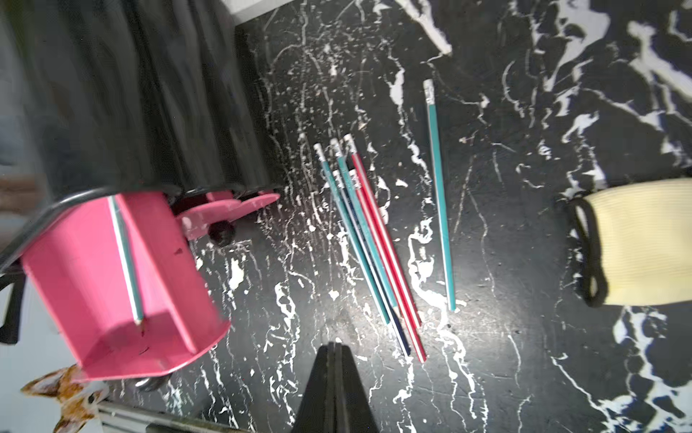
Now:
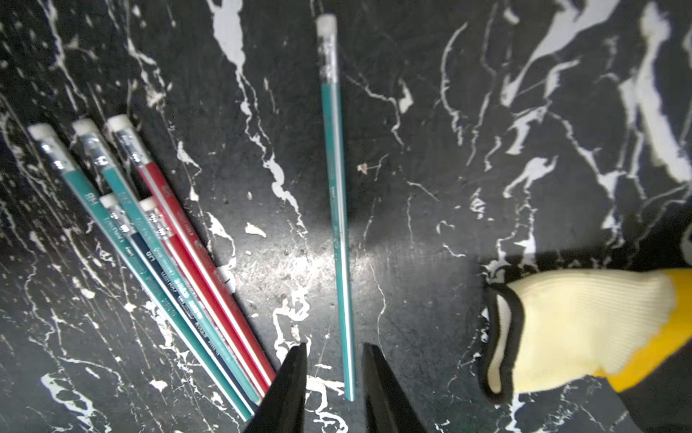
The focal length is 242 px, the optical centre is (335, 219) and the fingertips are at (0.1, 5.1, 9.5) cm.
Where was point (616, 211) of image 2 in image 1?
[670, 139]
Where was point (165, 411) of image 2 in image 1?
[333, 318]
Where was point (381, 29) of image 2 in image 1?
[467, 74]
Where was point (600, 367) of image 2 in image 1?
out of view
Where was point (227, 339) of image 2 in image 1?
[381, 253]
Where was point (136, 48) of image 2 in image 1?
[358, 108]
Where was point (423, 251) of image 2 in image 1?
[509, 186]
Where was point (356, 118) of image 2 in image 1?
[457, 116]
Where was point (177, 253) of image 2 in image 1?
[361, 197]
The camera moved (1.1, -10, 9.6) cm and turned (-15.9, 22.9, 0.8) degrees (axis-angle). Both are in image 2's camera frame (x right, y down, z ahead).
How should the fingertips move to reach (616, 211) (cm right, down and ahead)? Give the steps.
Same point in image 1: (670, 139)
Lens distortion: small
With the camera's turn undone = (670, 139) rotated by (15.9, -22.9, -0.8) degrees = (500, 95)
Disparity in x = 500 − 616 = -116 px
Pixels from centre = 500 − 335 = 165 px
Depth = (focal length × move right − pixels from centre × move ahead) / disparity = (242 × 1.1 − 165 × 9.6) / (-116) = (266.2 − 1584) / (-116) = -1317.8 / (-116) = 11.4 cm
Right of the camera = (x − centre x) × depth / focal length = (616 − 335) × 11.4 / 242 = 13.2 cm
Down from the camera = (y − centre y) × depth / focal length = (211 − 219) × 11.4 / 242 = -0.4 cm
Offset = (right, down, depth) − fingertips = (13.2, -0.4, 11.4) − (0.1, 5.1, 9.5) = (13.1, -5.5, 1.9) cm
Between the fingers? no
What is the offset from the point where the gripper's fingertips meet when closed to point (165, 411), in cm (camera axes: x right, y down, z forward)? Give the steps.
Same point in image 1: (333, 318)
Lens distortion: small
With the camera's turn undone = (333, 318) rotated by (15.9, -22.9, -0.8) degrees = (235, 251)
Disparity in y = 251 − 411 = -160 px
Pixels from centre = 251 − 219 = 32 px
Depth = (focal length × move down − pixels from centre × move ahead) / disparity = (242 × (-10) − 32 × 9.6) / (-160) = (-2420 − 307.2) / (-160) = -2727.2 / (-160) = 17.0 cm
Right of the camera ≈ -11.9 cm
Down from the camera ≈ 12.6 cm
Offset = (right, down, depth) − fingertips = (-11.9, 12.6, 17.0) − (0.1, 5.1, 9.5) = (-12.0, 7.5, 7.5) cm
Between the fingers? no
